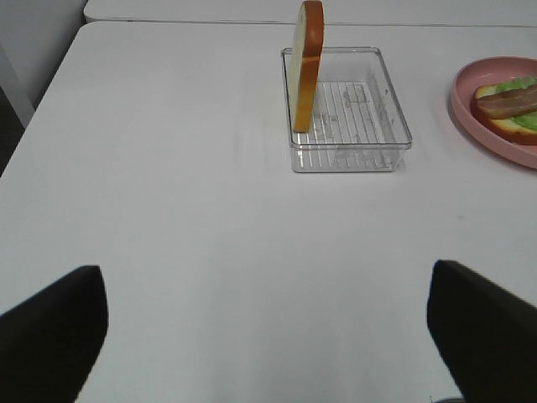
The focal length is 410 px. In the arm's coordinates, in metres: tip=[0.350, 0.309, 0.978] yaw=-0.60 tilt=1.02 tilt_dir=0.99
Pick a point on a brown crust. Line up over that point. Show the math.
Brown crust: pixel (314, 39)
Spot straight below the gripper: below the picture
Gap right in the picture ≈ 0.049 m
Gap up in the picture ≈ 0.340 m
Picture right, in the arm's axes = (cos(yaw), sin(yaw)) = (cos(-0.60), sin(-0.60)) = (0.825, -0.565)
Picture up, in the arm's axes = (-sin(yaw), cos(yaw)) = (0.565, 0.825)
Move = gap right × picture right + gap up × picture up = 0.049 × (0.825, -0.565) + 0.340 × (0.565, 0.825) = (0.233, 0.253) m
Target = tip + move = (0.350, 0.309) + (0.233, 0.253) = (0.583, 0.562) m
Length of the move = √(0.233² + 0.253²) = 0.344 m
Lined up to begin with (within 0.02 m)? 0.344 ≥ 0.02, so no
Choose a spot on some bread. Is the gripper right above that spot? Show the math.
Bread: pixel (303, 71)
Spot straight below the gripper: below the picture
Gap right in the picture ≈ 0.039 m
Gap up in the picture ≈ 0.331 m
Picture right, in the arm's axes = (cos(yaw), sin(yaw)) = (cos(-0.60), sin(-0.60)) = (0.825, -0.565)
Picture up, in the arm's axes = (-sin(yaw), cos(yaw)) = (0.565, 0.825)
Move = gap right × picture right + gap up × picture up = 0.039 × (0.825, -0.565) + 0.331 × (0.565, 0.825) = (0.219, 0.251) m
Target = tip + move = (0.350, 0.309) + (0.219, 0.251) = (0.569, 0.560) m
Length of the move = √(0.219² + 0.251²) = 0.333 m
Lined up (within 0.02 m)? 0.333 ≥ 0.02, so no
